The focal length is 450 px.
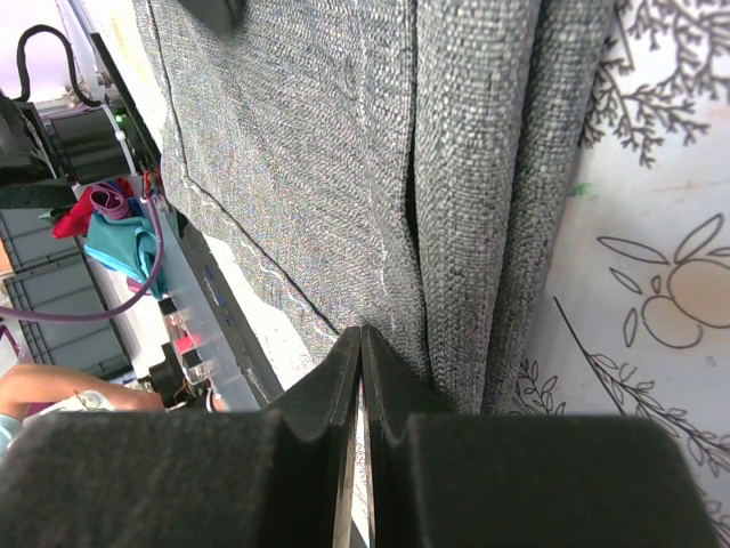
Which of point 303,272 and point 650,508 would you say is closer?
point 650,508

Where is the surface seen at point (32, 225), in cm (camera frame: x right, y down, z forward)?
(-165.1, -26.5, 219.6)

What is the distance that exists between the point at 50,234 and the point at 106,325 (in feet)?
1.83

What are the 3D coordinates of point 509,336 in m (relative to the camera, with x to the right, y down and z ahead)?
(0.028, 0.011, 0.087)

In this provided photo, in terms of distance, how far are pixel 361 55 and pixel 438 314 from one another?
2.05 inches

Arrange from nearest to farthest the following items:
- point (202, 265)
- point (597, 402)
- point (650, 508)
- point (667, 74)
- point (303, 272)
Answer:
1. point (650, 508)
2. point (667, 74)
3. point (597, 402)
4. point (303, 272)
5. point (202, 265)

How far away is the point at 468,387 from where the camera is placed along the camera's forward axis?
0.09 meters

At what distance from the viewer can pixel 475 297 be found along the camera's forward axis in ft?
0.26

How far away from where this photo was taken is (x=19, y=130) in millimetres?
348

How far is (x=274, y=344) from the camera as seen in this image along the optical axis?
28.0 cm

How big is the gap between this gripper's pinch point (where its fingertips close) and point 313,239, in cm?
3.6

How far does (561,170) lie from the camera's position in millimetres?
66

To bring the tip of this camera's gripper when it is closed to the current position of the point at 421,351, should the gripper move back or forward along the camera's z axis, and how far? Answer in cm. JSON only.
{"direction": "back", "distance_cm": 4.5}

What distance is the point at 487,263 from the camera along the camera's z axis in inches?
2.97

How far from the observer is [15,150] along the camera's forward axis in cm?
33.6

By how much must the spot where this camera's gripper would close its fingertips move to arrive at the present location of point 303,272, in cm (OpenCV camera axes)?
(-2.2, -2.2, 2.0)

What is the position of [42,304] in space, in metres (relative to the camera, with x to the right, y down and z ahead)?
(-1.538, 0.120, 2.112)

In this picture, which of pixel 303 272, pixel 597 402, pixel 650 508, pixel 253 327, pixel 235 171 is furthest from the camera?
pixel 253 327

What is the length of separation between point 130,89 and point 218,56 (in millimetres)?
256

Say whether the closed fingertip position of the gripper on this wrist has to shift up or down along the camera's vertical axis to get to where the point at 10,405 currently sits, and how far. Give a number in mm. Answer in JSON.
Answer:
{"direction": "down", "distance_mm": 238}

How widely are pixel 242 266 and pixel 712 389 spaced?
196mm

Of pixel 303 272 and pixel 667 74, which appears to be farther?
pixel 303 272

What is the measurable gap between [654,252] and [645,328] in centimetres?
1.3

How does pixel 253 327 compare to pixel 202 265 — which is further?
pixel 202 265

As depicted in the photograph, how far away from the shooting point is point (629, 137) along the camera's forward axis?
0.202 ft

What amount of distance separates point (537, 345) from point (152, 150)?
376 millimetres

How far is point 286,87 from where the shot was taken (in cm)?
12.5
